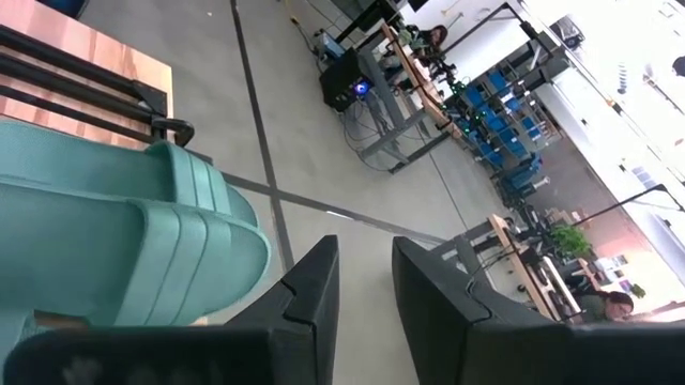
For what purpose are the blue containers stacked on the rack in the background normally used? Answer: Storing and sorting small items
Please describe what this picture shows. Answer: A tilted view from between two dark gripper fingers shows an indoor workspace with a grey floor, pale green stacked objects on the left, and workbenches, equipment and people in the background.
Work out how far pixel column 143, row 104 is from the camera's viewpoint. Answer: 24.1in
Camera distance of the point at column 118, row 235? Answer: 10.2in
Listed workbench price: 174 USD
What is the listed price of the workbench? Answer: The listed price of the workbench is 174 USD.
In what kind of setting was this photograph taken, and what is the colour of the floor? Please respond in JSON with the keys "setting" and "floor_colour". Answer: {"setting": "indoor workshop or laboratory", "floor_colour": "grey"}
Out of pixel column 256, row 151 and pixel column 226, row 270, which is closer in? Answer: pixel column 226, row 270
